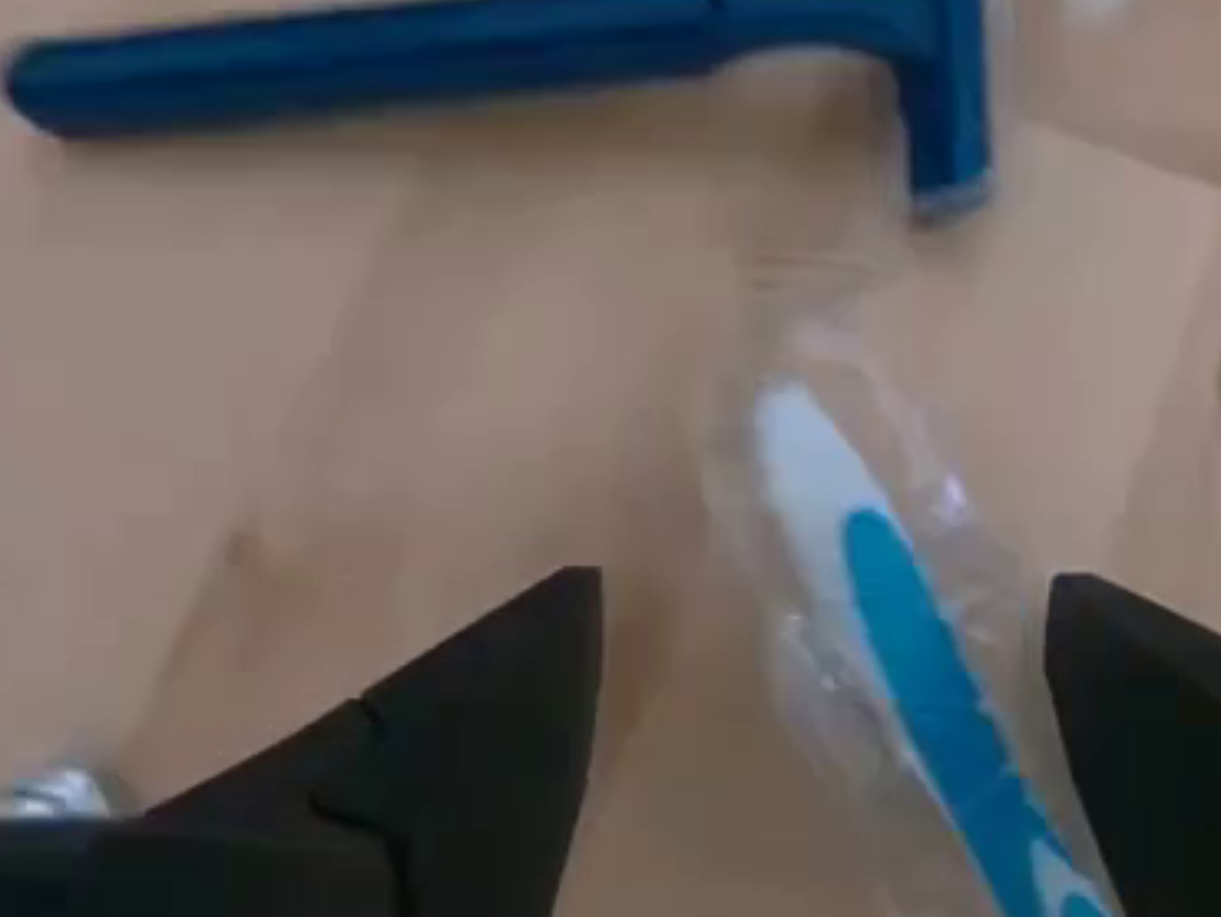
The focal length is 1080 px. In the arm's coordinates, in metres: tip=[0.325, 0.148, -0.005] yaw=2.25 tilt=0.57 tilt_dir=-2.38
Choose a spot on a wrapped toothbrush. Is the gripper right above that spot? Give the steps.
Wrapped toothbrush: pixel (928, 667)
Where the gripper would land: (847, 611)
Gap right in the image ≈ 0.008 m
Gap up in the image ≈ -0.006 m
Image right, in the arm's axes = (cos(yaw), sin(yaw)) = (cos(2.25), sin(2.25)) = (-0.628, 0.778)
Image up, in the arm's axes = (-sin(yaw), cos(yaw)) = (-0.778, -0.628)
Move = gap right * image right + gap up * image up = 0.008 * (-0.628, 0.778) + (-0.006) * (-0.778, -0.628) = (0.000, 0.010) m
Goal = tip + move = (0.325, 0.148) + (0.000, 0.010) = (0.325, 0.158) m
Distance to move = sqrt(0.000^2 + 0.010^2) = 0.010 m
Lined up (within 0.02 m)? 0.010 < 0.02, so yes
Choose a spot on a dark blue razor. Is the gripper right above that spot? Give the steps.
Dark blue razor: pixel (507, 51)
Where the gripper would land: (847, 611)
Gap right in the image ≈ -0.036 m
Gap up in the image ≈ 0.059 m
Image right, in the arm's axes = (cos(yaw), sin(yaw)) = (cos(2.25), sin(2.25)) = (-0.628, 0.778)
Image up, in the arm's axes = (-sin(yaw), cos(yaw)) = (-0.778, -0.628)
Move = gap right * image right + gap up * image up = -0.036 * (-0.628, 0.778) + 0.059 * (-0.778, -0.628) = (-0.023, -0.065) m
Goal = tip + move = (0.325, 0.148) + (-0.023, -0.065) = (0.302, 0.083) m
Distance to move = sqrt((-0.023)^2 + (-0.065)^2) = 0.069 m
Lined up (within 0.02 m)? 0.069 >= 0.02, so no
